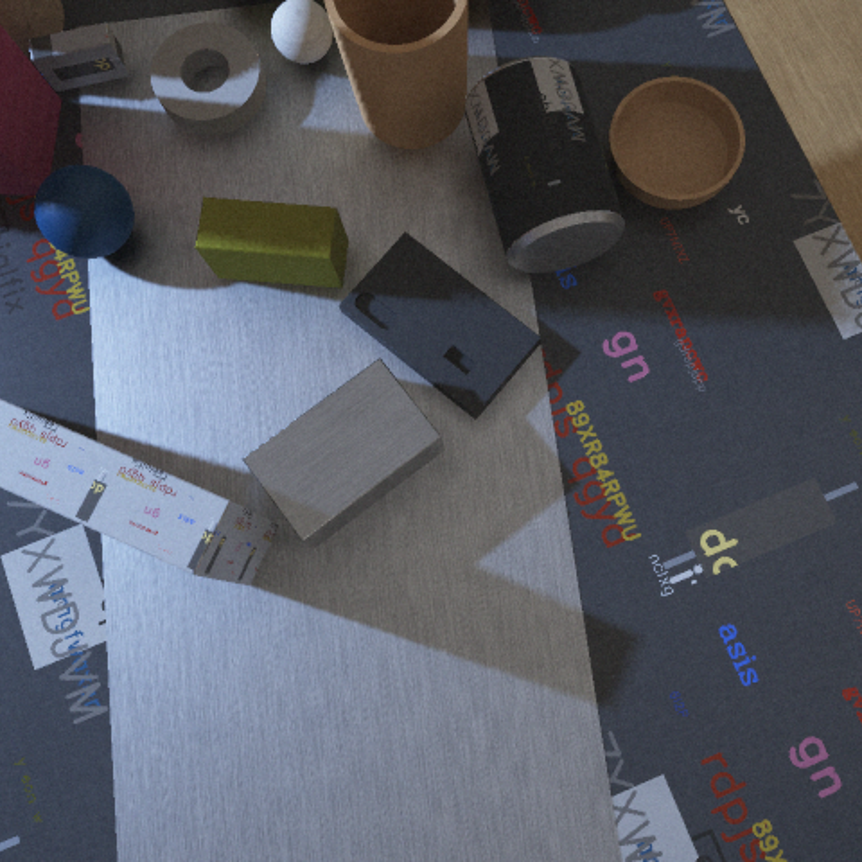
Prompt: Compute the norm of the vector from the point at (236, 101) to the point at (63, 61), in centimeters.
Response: 11.2 cm

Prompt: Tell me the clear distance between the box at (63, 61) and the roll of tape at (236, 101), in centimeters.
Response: 2.1 cm

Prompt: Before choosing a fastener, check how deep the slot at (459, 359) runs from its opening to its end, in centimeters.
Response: 0.5 cm

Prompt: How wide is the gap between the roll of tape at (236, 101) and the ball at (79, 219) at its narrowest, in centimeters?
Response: 5.9 cm

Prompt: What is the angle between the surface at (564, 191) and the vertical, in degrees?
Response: 89 degrees

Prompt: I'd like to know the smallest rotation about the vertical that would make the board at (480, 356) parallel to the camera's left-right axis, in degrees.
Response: 40 degrees

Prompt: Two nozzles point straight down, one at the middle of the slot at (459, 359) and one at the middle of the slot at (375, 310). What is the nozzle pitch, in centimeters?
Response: 6.1 cm

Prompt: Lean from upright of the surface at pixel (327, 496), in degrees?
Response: 90 degrees

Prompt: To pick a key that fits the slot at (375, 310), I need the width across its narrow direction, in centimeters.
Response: 1.3 cm

